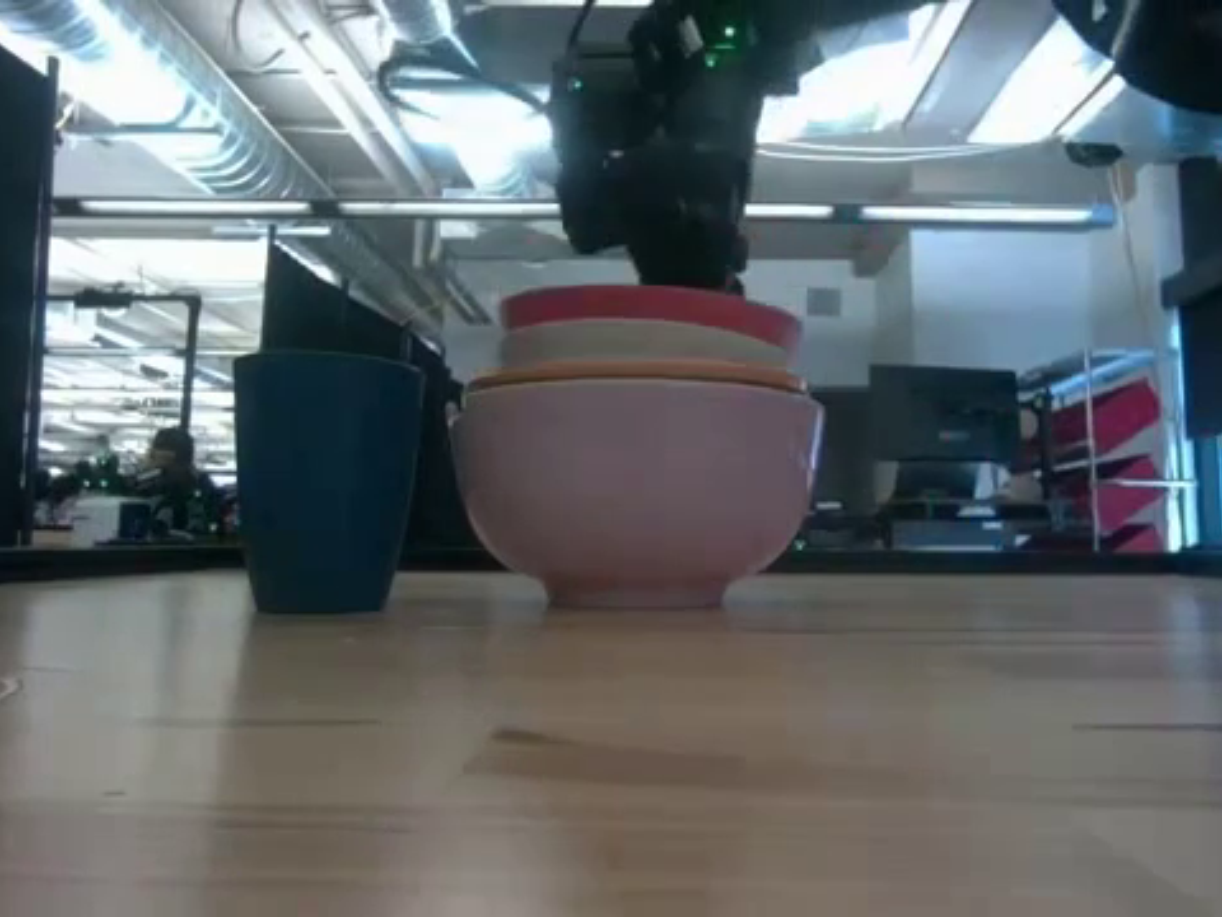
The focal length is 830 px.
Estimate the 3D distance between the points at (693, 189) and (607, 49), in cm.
19.0
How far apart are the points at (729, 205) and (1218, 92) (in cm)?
27.2
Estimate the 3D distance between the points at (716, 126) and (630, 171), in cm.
10.1
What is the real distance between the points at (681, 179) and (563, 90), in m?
0.161
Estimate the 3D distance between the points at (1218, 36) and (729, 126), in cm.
24.6
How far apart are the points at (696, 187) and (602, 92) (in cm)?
15.0
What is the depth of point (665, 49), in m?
0.517
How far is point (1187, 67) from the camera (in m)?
0.437
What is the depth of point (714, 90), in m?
0.486
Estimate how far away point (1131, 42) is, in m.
0.453
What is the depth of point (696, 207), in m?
0.472
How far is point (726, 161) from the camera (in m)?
0.406
